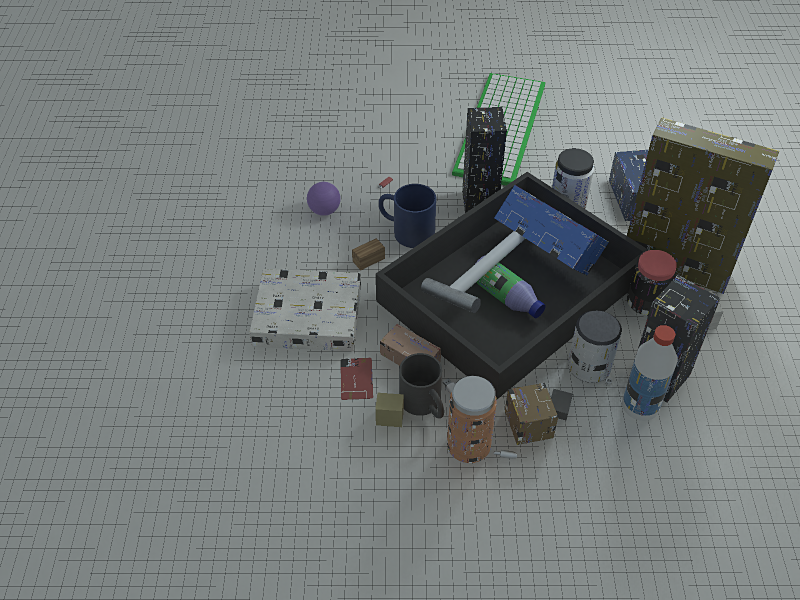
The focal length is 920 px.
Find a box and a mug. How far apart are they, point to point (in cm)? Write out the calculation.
Box: at (551, 230), depth ~ 166.5 cm
Mug: at (412, 222), depth ~ 172.9 cm
Difference across the image ~ 25.0 cm
Depth difference = 172.9 - 166.5 = 6.4 cm
Distance = sqrt(difference across the image**2 + depth difference**2) = sqrt(25.0**2 + 6.4**2) = 25.8 cm
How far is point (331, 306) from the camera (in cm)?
163.0
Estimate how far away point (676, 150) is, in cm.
153.3
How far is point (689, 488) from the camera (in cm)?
143.6
